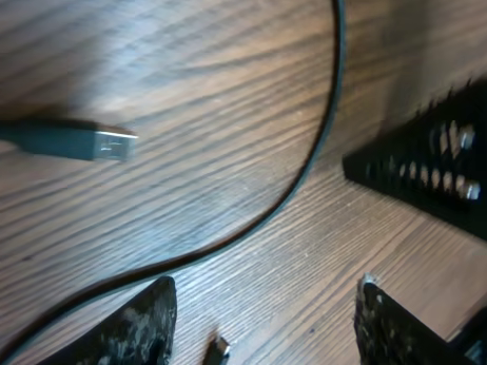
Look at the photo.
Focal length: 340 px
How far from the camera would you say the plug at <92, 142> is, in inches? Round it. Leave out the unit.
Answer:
5
